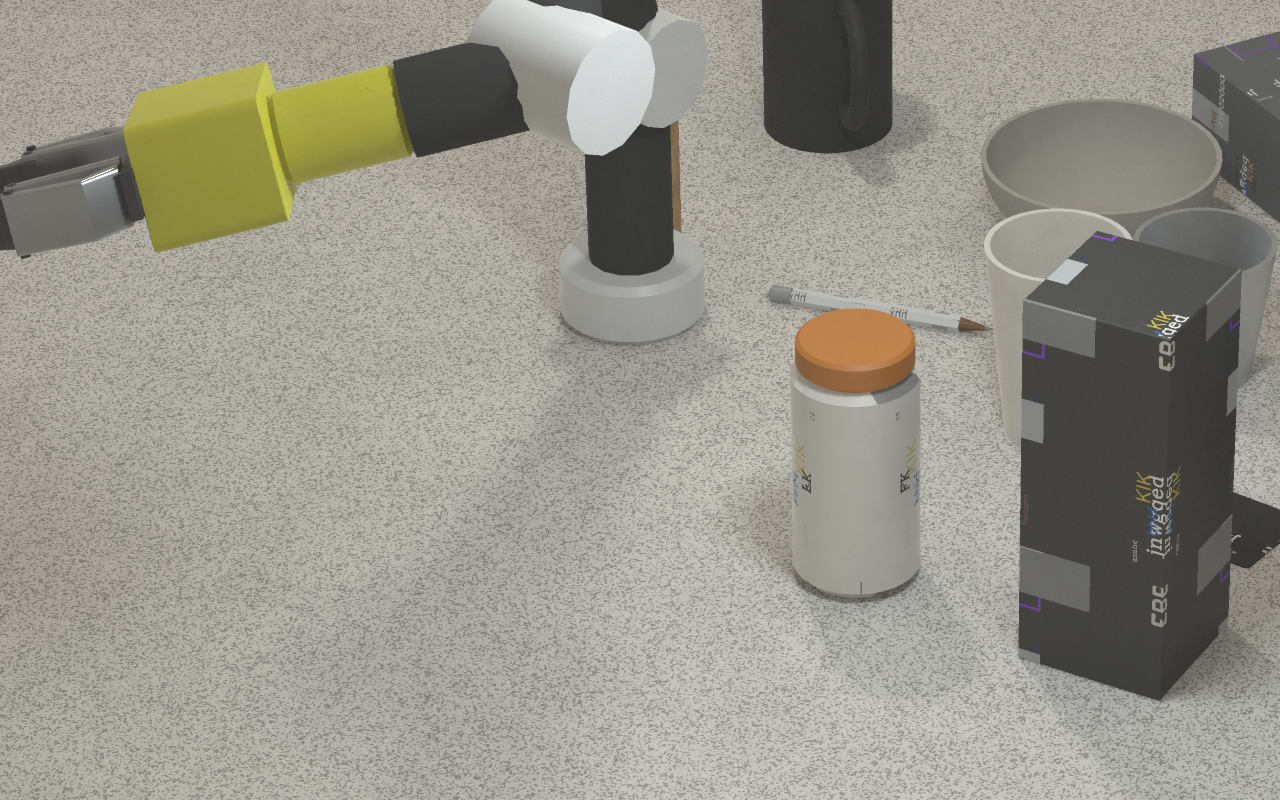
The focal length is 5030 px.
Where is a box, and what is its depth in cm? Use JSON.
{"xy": [1127, 462], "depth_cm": 229.9}
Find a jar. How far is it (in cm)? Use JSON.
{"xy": [856, 453], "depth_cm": 238.8}
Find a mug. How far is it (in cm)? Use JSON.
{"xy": [827, 73], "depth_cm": 279.5}
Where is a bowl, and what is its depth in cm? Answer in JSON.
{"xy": [1101, 160], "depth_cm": 276.7}
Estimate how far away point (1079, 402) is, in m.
2.30
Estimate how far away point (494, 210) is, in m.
2.78
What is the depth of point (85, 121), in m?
2.88
